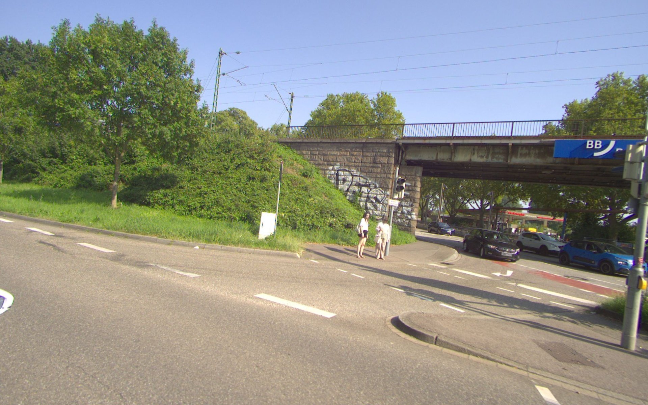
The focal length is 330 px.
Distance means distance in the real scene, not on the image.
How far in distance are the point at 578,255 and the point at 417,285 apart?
1435cm

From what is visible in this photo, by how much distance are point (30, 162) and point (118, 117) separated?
825 inches

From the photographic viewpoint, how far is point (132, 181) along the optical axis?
1983cm

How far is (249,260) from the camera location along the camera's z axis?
9269mm

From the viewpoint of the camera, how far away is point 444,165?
989 inches

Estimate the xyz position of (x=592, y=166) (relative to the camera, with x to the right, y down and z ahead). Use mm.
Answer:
(14323, -2310, 17839)

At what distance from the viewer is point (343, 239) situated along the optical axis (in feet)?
51.2

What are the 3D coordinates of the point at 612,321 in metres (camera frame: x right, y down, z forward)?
(5.92, 2.18, 6.88)

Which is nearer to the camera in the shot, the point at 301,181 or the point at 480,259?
the point at 480,259

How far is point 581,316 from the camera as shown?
7011 mm

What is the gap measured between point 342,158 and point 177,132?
1249cm

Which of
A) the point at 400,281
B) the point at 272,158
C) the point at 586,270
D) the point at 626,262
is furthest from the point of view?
the point at 272,158

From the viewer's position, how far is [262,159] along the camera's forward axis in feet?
70.0

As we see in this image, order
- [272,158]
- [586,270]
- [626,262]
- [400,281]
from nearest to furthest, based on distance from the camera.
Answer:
[400,281] < [626,262] < [586,270] < [272,158]

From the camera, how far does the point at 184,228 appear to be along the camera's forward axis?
38.5ft

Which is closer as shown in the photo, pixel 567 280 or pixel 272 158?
pixel 567 280

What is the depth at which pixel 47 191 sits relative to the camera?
67.1 ft

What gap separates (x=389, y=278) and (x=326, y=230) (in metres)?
7.34

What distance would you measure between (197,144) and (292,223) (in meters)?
6.40

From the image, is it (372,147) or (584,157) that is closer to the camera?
(584,157)

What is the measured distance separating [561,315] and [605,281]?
9096 millimetres

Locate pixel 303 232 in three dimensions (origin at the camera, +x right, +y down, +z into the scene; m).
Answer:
(-1.04, 0.94, 15.67)

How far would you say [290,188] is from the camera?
66.6ft
